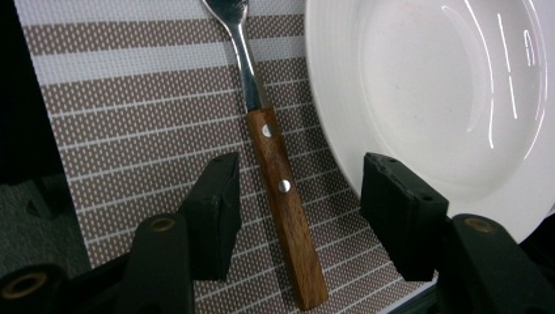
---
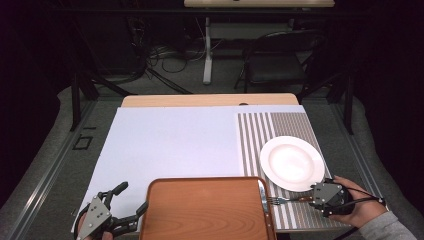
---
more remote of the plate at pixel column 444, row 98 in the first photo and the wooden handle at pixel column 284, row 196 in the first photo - The plate.
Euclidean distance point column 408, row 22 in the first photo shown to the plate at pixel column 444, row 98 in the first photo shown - 2 inches.
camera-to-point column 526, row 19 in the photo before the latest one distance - 7 inches.
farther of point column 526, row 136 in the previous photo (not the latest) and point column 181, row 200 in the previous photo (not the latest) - Point column 526, row 136 in the previous photo (not the latest).
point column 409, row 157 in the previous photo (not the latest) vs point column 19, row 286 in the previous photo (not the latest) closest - Point column 19, row 286 in the previous photo (not the latest).
